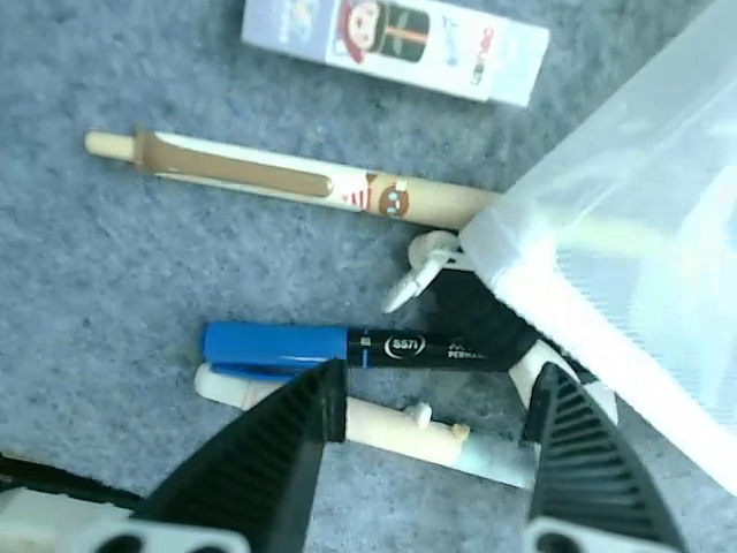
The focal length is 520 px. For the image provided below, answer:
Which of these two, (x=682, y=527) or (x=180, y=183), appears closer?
(x=180, y=183)

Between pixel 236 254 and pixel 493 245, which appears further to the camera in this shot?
pixel 236 254

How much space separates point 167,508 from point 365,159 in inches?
3.42

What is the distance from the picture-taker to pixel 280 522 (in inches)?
3.27

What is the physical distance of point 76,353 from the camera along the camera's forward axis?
0.509 feet

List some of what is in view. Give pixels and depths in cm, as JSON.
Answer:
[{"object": "blue-capped marker", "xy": [346, 343], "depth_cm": 14.3}, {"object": "translucent pouch", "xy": [644, 218], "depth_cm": 13.3}]

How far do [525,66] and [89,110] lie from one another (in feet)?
0.336

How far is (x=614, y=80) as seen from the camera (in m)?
0.121

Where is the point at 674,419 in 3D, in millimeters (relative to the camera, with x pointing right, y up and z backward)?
(72, -35, -127)

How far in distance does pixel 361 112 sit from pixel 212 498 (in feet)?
0.292

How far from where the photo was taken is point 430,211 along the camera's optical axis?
0.412ft

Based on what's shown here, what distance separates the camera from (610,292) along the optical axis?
14.2cm

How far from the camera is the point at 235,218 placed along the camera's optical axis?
0.450ft

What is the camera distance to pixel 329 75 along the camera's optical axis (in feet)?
0.401

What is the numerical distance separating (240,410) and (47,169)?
0.086 m

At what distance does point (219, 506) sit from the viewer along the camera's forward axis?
8.2cm

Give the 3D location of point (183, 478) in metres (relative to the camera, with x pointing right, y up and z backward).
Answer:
(-0.032, -0.033, -0.085)

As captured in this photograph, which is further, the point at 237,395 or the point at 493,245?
the point at 237,395
